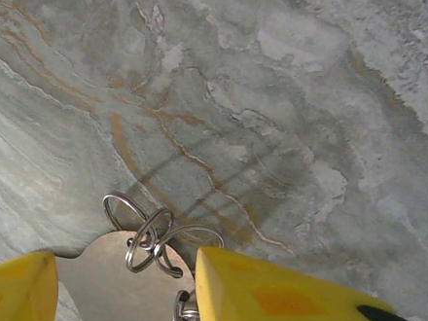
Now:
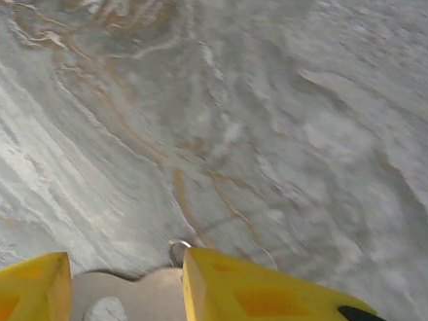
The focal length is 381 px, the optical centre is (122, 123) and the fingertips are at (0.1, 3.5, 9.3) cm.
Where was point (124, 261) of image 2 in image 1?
[69, 238]
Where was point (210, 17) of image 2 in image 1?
out of view
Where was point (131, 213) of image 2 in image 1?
[69, 178]
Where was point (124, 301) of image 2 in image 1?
[69, 284]
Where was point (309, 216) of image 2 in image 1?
[279, 147]
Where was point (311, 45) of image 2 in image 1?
out of view
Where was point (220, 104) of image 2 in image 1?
[153, 25]
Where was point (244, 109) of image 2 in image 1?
[182, 26]
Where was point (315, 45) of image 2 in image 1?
out of view
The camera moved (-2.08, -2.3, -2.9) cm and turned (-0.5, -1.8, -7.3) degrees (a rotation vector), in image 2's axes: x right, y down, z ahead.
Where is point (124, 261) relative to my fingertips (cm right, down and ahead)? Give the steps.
In image 1: (69, 238)
Lens distortion: small
Corrected for the turn = (69, 238) rotated by (0.5, 1.8, 7.3) degrees = (67, 227)
Parallax in x = 67 - 124 = -57 px
Pixels from centre = 67 - 122 = -55 px
Depth = (focal length * move right - pixels from centre * move ahead) / parallax = (381 * (-2.08) - (-55) * (-2.9)) / (-57) = (-792.48 - 159.5) / (-57) = -951.98 / (-57) = 16.7 cm
Right of the camera = (x - centre x) * depth / focal length = (124 - 122) * 16.7 / 381 = 0.1 cm
Down from the camera = (y - centre y) * depth / focal length = (261 - 123) * 16.7 / 381 = 6.0 cm
From the fingertips = (right, down, depth) - fingertips = (0.1, 6.0, 16.7) - (0.1, 3.5, 9.3) = (0.0, 2.5, 7.4) cm
Between the fingers? no
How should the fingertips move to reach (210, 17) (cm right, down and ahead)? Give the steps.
In image 1: out of view, so can't triangulate
Depth by eye ~ 14.7 cm
Right of the camera = (x - centre x) * depth / focal length = (210 - 122) * 14.7 / 381 = 3.4 cm
Down from the camera = (y - centre y) * depth / focal length = (17 - 123) * 14.7 / 381 = -4.1 cm
From the fingertips = (right, down, depth) - fingertips = (3.4, -4.1, 14.7) - (0.1, 3.5, 9.3) = (3.3, -7.6, 5.4) cm
Between the fingers? no
